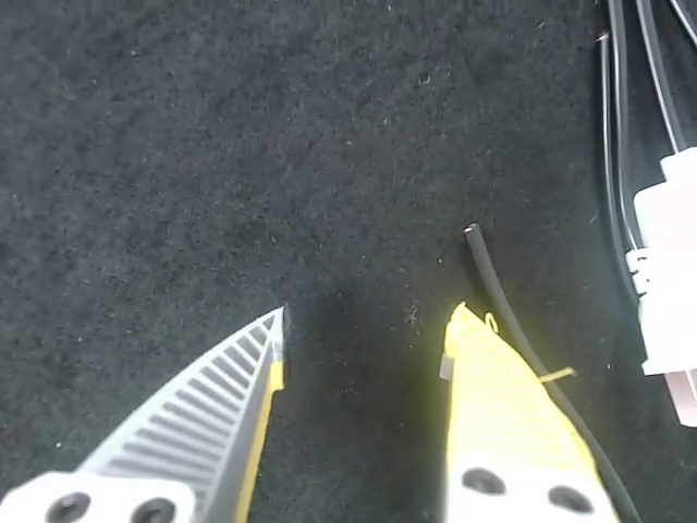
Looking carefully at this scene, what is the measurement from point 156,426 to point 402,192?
9.0 centimetres

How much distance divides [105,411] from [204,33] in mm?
107

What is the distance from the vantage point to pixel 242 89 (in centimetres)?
13.6

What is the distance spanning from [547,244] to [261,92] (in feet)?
0.313

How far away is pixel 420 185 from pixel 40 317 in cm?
11.1

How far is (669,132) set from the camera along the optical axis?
0.501ft

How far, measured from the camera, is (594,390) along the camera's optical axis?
15.8 centimetres

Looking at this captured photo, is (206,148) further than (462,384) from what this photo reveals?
Yes

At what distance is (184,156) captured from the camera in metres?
0.135

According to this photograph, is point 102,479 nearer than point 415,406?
Yes

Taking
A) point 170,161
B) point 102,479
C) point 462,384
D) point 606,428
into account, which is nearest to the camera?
point 102,479

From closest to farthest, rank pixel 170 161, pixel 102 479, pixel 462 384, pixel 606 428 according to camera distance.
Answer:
pixel 102 479, pixel 462 384, pixel 170 161, pixel 606 428

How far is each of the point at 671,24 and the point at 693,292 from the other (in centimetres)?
8.2

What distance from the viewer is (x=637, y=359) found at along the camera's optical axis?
159 mm

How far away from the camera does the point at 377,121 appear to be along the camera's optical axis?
5.56 inches

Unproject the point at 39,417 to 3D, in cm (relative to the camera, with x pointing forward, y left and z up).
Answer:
(13.6, 8.1, -4.5)

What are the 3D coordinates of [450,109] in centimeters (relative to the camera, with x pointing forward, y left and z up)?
(14.4, -3.3, 4.2)

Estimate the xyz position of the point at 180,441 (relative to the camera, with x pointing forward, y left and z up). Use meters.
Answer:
(0.083, 0.026, -0.031)

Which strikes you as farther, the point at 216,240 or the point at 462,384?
the point at 216,240

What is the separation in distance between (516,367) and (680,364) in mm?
69

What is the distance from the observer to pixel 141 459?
79 mm

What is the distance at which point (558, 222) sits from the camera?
0.151 metres

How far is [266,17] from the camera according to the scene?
135mm
